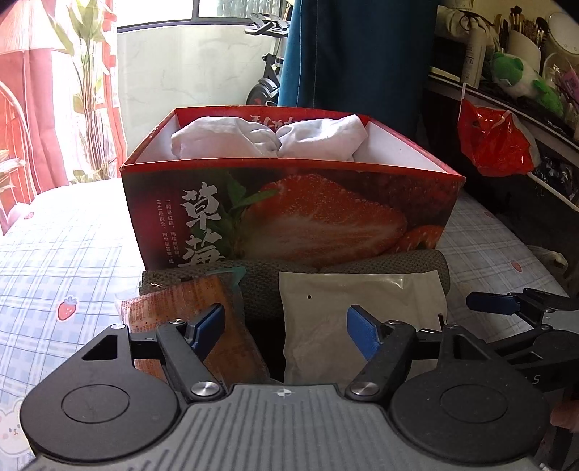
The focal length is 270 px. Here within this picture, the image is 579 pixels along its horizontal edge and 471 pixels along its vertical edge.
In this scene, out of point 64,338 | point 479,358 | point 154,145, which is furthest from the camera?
point 154,145

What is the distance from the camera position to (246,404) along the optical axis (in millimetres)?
54

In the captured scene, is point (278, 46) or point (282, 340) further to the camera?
point (278, 46)

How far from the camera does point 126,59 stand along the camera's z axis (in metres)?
1.24

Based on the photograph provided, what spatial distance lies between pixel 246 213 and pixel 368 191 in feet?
0.33

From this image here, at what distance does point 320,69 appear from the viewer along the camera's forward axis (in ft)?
1.36

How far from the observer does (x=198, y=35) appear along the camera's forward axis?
1401mm

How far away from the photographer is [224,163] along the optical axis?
17.8 centimetres

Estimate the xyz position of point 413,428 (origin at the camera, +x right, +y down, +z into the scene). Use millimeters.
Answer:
(27, 39, 43)

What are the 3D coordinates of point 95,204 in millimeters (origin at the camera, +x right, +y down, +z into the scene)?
(-309, -65, 360)

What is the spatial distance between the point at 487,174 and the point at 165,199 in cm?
49.5

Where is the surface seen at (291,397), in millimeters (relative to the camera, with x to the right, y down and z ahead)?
(2, 36, 57)

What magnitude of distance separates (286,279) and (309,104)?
0.38m

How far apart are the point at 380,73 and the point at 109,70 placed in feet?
2.67

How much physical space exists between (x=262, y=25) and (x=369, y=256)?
1.67 meters

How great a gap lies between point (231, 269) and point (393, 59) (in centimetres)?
47.7

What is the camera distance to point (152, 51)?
4.294ft

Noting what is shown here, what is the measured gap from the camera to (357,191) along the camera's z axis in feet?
0.69

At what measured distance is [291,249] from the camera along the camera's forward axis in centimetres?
23.5

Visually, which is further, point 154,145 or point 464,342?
point 154,145

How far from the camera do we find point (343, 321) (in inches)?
8.03

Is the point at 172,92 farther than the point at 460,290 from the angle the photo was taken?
Yes

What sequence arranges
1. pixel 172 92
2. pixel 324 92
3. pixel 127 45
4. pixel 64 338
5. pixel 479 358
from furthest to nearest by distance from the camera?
1. pixel 172 92
2. pixel 127 45
3. pixel 324 92
4. pixel 64 338
5. pixel 479 358
